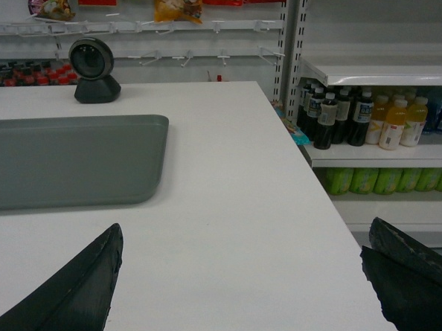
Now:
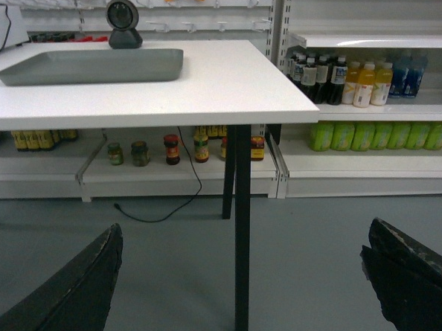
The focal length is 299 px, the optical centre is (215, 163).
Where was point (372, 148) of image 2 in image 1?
[398, 190]
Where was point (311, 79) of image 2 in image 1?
[330, 119]
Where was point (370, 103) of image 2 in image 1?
[400, 144]
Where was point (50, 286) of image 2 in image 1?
on the gripper
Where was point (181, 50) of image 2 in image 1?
[166, 117]
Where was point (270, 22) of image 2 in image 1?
[280, 47]
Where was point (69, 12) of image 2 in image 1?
[43, 37]
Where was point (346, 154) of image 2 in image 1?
[367, 198]
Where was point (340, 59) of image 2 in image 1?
[365, 94]
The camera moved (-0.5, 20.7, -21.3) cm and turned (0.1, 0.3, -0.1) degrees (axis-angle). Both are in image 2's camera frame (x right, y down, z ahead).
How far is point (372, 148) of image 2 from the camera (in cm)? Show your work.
Match in image 1: (398, 190)
Lens distortion: small
Corrected for the turn = (398, 190) rotated by (-0.1, -0.3, 0.1) degrees = (396, 191)
Disparity in y = 191 - 148 = 43 px
Pixels from centre = 191 - 163 = 28 px
Depth = (focal length * move down - pixels from centre * move ahead) / disparity = (299 * 20.7 - 28 * (-21.3)) / 43 = (6189.3 - (-596.4)) / 43 = 6785.7 / 43 = 157.8 cm
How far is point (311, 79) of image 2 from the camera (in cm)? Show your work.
Match in image 1: (330, 119)
Lens distortion: small
Corrected for the turn = (330, 119) rotated by (-0.1, -0.3, 0.1) degrees = (328, 120)
Disparity in y = 120 - 79 = 41 px
Pixels from centre = 120 - 163 = -43 px
Depth = (focal length * move down - pixels from centre * move ahead) / disparity = (299 * 20.7 - (-43) * (-21.3)) / 41 = (6189.3 - 915.9) / 41 = 5273.4 / 41 = 128.6 cm
